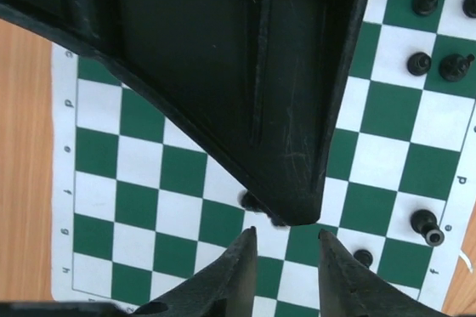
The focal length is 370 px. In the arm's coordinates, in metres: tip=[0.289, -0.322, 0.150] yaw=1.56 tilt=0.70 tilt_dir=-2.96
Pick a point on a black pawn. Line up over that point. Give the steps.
Black pawn: at (423, 221)
Spot straight below the gripper: (316, 181)
Error right in the image ≈ 0.079 m
Error up in the image ≈ -0.024 m
Image right, in the arm's axes = (cos(yaw), sin(yaw)) = (cos(1.56), sin(1.56)) = (0.011, 1.000)
Image up, in the arm's axes = (-sin(yaw), cos(yaw)) = (-1.000, 0.011)
Move = error right · image right + error up · image up = 0.079 · (0.011, 1.000) + (-0.024) · (-1.000, 0.011) = (0.025, 0.079) m
Goal = tip + move = (0.289, -0.322) + (0.025, 0.079) = (0.314, -0.243) m
Distance to move = √(0.025² + 0.079²) = 0.083 m
Lined up before moving (within 0.02 m)? 0.083 ≥ 0.02, so no
